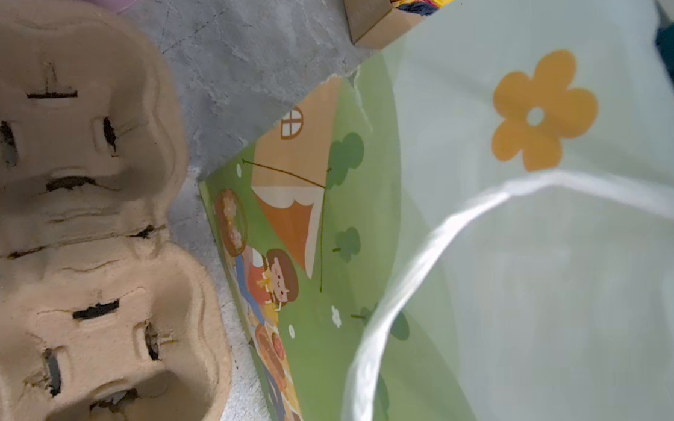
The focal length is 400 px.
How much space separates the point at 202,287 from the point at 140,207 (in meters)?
0.051

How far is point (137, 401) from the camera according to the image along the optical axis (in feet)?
0.734

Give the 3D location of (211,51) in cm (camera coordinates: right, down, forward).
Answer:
(-9.6, -11.4, 31.7)

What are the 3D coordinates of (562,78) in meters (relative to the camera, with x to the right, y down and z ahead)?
(0.046, -0.025, 0.082)

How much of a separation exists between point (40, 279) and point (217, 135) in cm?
15.2

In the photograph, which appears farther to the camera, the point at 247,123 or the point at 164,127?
the point at 247,123

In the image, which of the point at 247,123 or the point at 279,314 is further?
the point at 247,123

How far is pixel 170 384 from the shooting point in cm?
23.3

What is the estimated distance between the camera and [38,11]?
19.2 centimetres

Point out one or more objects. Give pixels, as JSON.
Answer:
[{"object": "bag", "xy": [561, 317]}, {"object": "handle", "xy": [373, 346]}]

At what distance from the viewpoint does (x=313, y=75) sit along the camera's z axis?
366 mm

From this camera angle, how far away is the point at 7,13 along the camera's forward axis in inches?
7.36

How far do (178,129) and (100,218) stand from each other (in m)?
0.057

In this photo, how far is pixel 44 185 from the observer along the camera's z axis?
220 millimetres

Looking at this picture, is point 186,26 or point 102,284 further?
point 186,26

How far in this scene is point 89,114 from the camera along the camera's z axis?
23.5cm

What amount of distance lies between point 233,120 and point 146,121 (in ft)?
0.340

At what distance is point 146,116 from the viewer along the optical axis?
0.711 feet
